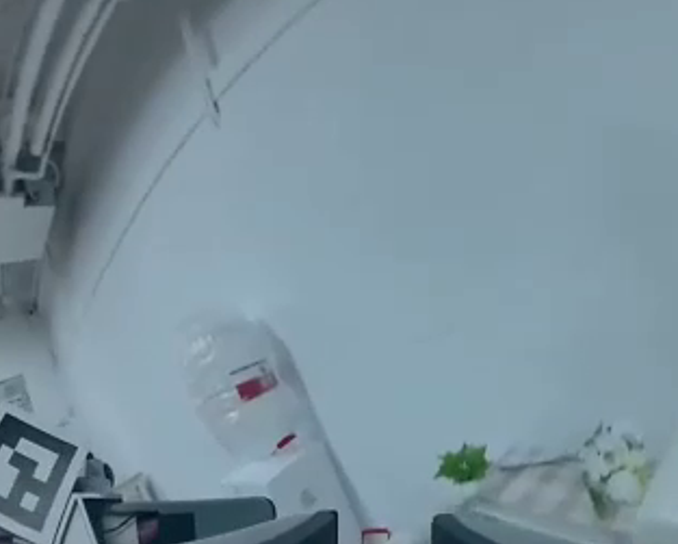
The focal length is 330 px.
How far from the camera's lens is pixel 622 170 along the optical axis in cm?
52.8

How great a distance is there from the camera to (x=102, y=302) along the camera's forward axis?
2025 millimetres

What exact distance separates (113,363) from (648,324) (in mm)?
2726

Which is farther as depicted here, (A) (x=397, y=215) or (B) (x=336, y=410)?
(B) (x=336, y=410)

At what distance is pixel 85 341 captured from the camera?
7.859 feet

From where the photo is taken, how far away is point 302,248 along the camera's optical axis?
1.00 meters

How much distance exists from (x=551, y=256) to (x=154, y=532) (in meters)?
0.76

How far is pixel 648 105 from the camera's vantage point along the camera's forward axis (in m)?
0.49

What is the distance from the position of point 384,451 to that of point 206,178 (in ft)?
3.83

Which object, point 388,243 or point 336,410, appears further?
point 336,410

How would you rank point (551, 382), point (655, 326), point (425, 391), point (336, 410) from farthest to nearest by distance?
point (336, 410) > point (425, 391) > point (551, 382) > point (655, 326)

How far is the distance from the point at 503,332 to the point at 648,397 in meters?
0.36

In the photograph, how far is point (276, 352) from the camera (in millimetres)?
1066

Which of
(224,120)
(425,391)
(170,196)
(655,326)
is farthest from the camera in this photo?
(170,196)

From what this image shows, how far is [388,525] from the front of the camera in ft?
2.80

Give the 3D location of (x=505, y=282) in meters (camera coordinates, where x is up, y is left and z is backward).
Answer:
(-0.012, -0.364, -0.670)

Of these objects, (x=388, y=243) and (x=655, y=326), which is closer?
(x=655, y=326)

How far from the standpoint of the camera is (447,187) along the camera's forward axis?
2.464 feet

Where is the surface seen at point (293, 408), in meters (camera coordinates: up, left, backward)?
(-0.435, 0.158, -1.003)

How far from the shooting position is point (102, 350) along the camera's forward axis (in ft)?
7.05

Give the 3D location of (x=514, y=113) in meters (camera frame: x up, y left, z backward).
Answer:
(0.367, -0.367, -0.658)

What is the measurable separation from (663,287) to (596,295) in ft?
0.47

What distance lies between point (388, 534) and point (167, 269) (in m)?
1.41
